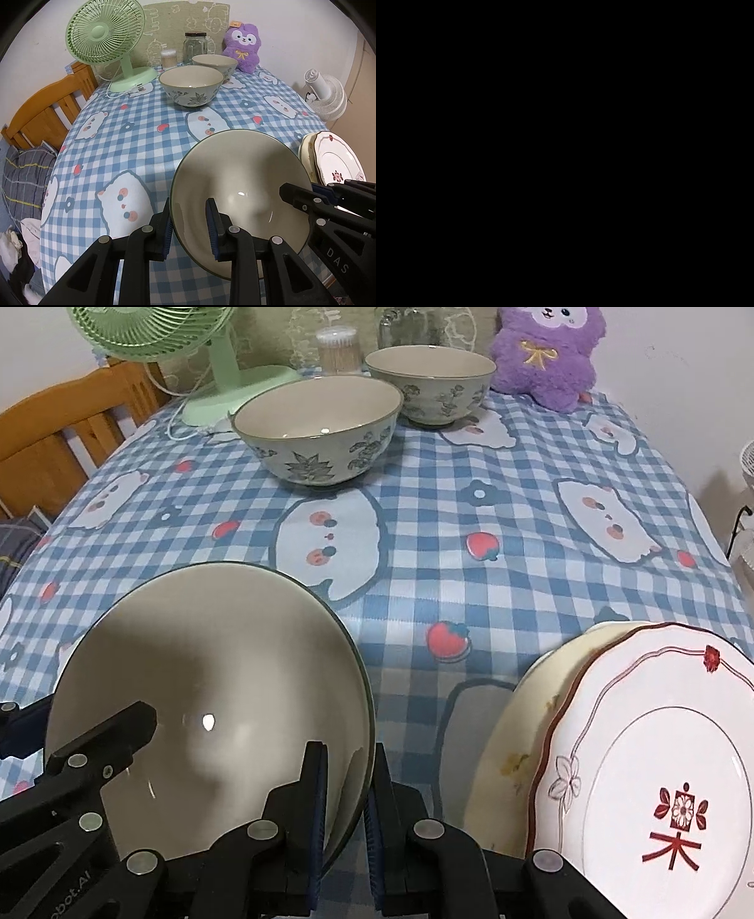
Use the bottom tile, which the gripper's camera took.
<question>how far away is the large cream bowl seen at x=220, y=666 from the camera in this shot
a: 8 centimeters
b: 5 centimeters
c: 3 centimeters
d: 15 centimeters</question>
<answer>d: 15 centimeters</answer>
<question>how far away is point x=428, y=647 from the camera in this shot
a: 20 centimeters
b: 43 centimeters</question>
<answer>a: 20 centimeters</answer>
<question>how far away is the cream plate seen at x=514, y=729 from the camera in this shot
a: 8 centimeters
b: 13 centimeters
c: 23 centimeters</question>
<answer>b: 13 centimeters</answer>
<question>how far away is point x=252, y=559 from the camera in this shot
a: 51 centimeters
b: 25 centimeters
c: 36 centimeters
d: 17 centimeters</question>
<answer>b: 25 centimeters</answer>
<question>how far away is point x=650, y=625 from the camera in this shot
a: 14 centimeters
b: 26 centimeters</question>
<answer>a: 14 centimeters</answer>
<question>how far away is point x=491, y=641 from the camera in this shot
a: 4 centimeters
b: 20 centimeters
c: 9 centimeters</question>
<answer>b: 20 centimeters</answer>
